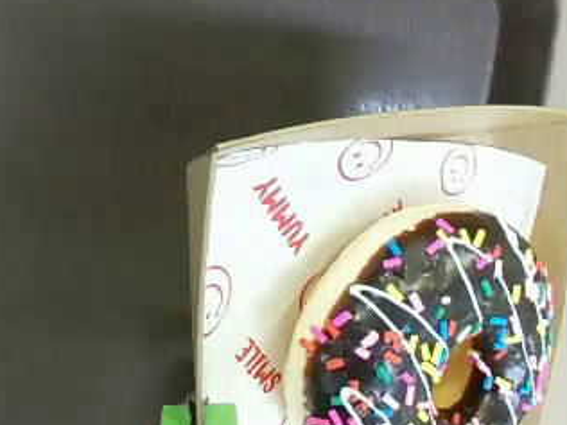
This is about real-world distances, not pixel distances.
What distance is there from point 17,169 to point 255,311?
17.6 cm

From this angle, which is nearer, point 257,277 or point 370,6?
point 257,277

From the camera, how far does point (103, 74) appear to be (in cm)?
27.5

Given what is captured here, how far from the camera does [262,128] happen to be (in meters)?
0.29

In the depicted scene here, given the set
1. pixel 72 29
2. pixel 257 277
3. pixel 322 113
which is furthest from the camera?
pixel 322 113

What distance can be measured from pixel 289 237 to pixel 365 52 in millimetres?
165

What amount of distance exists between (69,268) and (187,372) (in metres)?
0.08

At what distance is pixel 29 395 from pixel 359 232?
0.23 m

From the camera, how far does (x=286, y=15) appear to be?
282 mm

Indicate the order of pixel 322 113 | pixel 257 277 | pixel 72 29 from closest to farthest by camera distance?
pixel 257 277 < pixel 72 29 < pixel 322 113

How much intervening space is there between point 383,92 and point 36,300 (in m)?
0.19

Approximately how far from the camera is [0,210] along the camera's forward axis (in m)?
0.28

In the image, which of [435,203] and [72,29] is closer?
[435,203]

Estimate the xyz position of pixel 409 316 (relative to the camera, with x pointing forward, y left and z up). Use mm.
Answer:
(158, -32, -25)

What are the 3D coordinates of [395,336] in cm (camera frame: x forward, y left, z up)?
(15.6, -2.8, -3.0)

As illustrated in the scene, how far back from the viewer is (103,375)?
0.32 metres

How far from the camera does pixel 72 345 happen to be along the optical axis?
308mm

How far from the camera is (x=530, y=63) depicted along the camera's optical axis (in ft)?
0.95

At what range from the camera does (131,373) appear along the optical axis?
1.041 feet

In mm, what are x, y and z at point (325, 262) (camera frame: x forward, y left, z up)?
(159, -10, -12)

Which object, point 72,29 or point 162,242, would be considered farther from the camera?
point 162,242

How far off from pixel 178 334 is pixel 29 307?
75mm

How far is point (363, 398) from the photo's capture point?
0.15 metres
